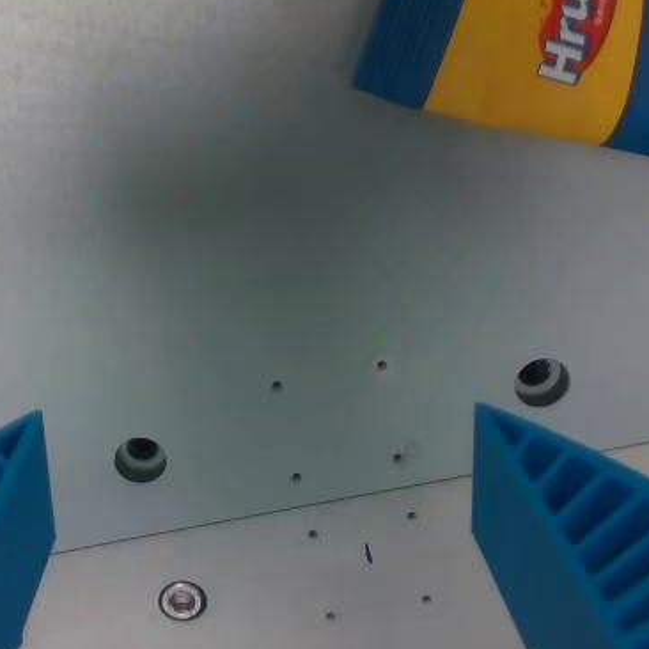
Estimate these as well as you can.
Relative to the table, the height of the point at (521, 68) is 0.033 m.
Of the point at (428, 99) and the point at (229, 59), the point at (229, 59) is lower.
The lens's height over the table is 0.327 m.
